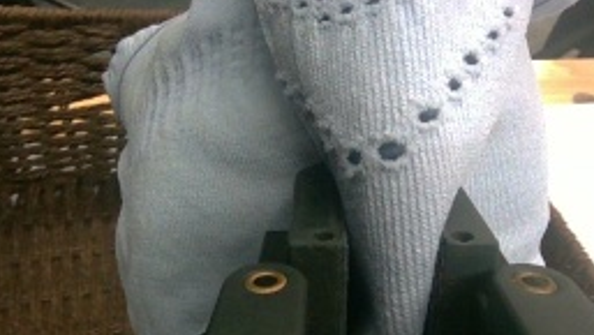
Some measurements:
Operator: How much further away from here is the spot at pixel (5, 241) than the spot at pixel (461, 56), in cm?
Robot: approx. 20.4 centimetres
Operator: Between the spot at pixel (227, 158) and the spot at pixel (102, 167), how much farther out is the latter, in cm?
Robot: approx. 21.8 centimetres
Operator: How far is the spot at pixel (165, 116) from me, looking through this camera, in cm?
Robot: approx. 11.3 centimetres
Operator: Depth to the spot at pixel (3, 211), please. Answer in cm.
Robot: approx. 29.8 centimetres
Operator: is the spot at pixel (213, 17) closer than 20 centimetres to the camera
Return a boolean.
Robot: true
Operator: Checking: how far is the spot at pixel (227, 158) from the spot at pixel (213, 17), in cm?
Robot: approx. 2.9 centimetres
